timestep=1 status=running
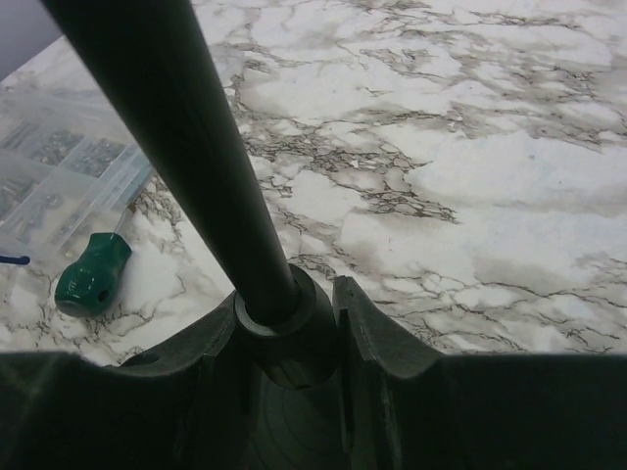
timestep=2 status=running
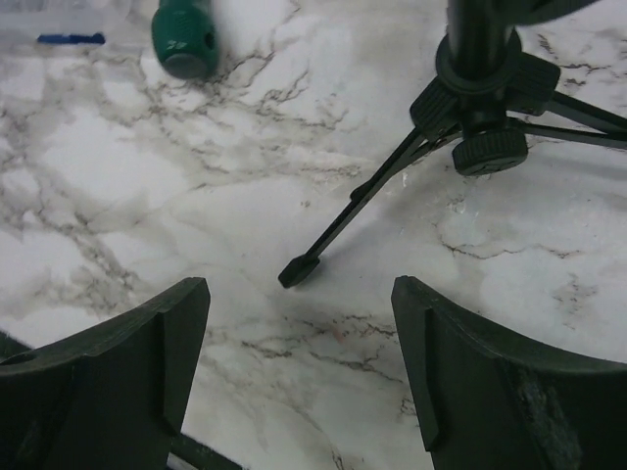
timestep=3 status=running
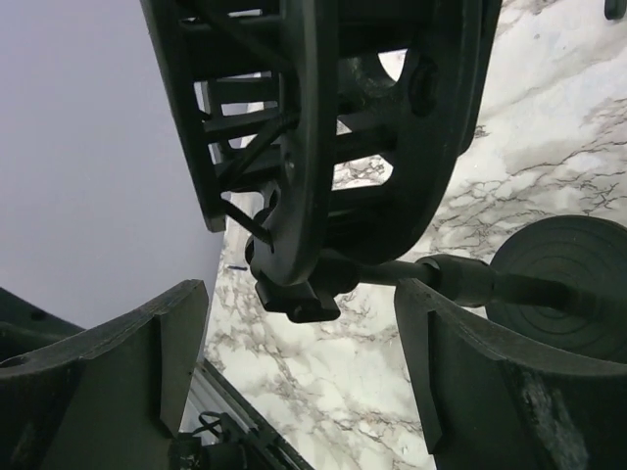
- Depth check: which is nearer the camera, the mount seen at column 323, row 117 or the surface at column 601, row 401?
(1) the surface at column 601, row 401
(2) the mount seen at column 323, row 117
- (1)
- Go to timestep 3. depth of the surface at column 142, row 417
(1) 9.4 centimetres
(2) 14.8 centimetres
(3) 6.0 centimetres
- (1)
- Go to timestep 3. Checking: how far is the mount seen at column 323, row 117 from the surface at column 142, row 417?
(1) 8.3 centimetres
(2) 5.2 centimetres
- (1)
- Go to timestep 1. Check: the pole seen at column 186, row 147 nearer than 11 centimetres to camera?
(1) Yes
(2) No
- (1)
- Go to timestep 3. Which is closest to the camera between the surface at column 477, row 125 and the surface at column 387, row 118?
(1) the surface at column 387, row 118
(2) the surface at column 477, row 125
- (1)
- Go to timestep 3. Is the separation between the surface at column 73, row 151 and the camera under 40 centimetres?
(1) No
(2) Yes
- (1)
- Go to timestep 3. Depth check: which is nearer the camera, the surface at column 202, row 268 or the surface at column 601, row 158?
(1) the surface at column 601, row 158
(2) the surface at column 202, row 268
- (1)
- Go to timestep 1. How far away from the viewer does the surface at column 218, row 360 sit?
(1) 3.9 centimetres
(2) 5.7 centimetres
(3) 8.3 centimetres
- (3)
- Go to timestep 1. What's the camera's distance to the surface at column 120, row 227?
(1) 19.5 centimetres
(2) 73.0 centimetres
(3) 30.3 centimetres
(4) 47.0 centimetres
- (3)
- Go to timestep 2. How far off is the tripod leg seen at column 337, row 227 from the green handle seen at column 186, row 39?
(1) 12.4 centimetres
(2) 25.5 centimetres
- (1)
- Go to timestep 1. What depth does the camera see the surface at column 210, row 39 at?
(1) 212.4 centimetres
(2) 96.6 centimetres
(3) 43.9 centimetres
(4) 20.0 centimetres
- (3)
